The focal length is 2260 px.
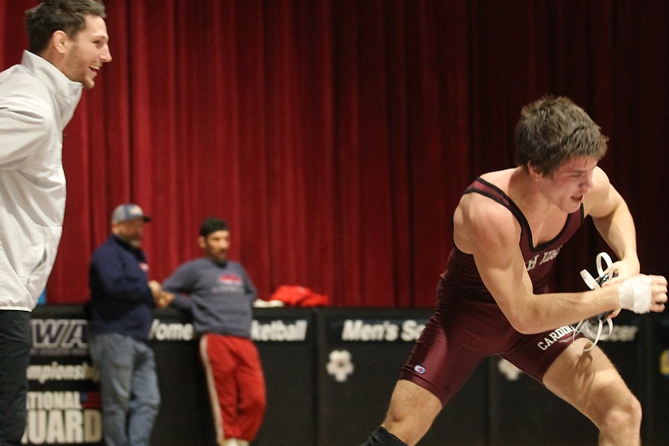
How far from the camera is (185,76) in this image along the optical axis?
1909 cm

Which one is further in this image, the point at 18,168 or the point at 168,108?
the point at 168,108

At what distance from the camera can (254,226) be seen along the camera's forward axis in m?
19.6

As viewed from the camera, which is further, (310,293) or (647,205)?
(647,205)

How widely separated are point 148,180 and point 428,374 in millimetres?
10985

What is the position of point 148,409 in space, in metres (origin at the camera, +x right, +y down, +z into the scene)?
(-1.22, 1.23, 14.81)

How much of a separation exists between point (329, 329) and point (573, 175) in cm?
916

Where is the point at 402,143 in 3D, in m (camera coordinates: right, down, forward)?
(0.63, -0.73, 20.75)

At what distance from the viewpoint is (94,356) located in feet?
48.6

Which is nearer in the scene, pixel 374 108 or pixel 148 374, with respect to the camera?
pixel 148 374

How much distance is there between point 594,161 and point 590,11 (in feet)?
49.7

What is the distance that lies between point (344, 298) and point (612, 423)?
41.4 feet

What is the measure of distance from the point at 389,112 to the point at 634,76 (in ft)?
9.73

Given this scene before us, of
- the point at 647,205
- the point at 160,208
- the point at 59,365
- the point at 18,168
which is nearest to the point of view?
the point at 18,168

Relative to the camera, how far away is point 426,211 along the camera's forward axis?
20.9 meters

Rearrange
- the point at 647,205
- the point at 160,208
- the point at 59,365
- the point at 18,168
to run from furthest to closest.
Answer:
the point at 647,205, the point at 160,208, the point at 59,365, the point at 18,168

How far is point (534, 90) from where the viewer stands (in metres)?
21.6

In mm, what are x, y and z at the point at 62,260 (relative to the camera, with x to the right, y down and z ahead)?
(-2144, 294, 17770)

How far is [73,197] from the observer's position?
17.9 m

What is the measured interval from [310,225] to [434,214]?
4.85 ft

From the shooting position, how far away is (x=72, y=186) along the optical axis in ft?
58.9

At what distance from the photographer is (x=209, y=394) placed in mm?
15444

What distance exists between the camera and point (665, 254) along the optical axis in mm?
22332
